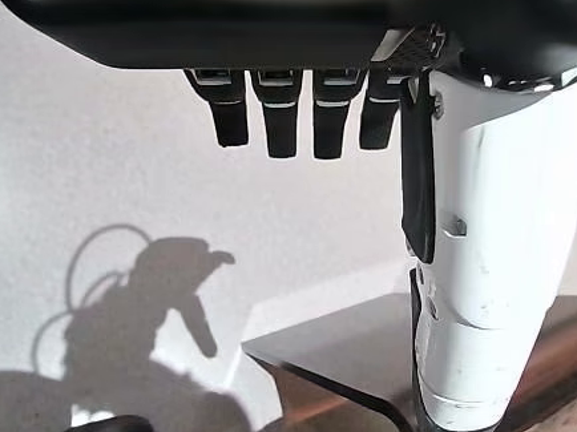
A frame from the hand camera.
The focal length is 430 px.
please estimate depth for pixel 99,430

about 20.7 inches

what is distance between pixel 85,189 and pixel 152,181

about 3.5 inches

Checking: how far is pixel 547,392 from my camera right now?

about 12.0 inches

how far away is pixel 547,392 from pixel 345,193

about 20.1 inches

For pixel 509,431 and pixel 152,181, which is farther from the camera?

pixel 152,181

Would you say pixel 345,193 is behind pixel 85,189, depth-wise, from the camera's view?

yes

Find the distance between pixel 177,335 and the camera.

about 23.7 inches

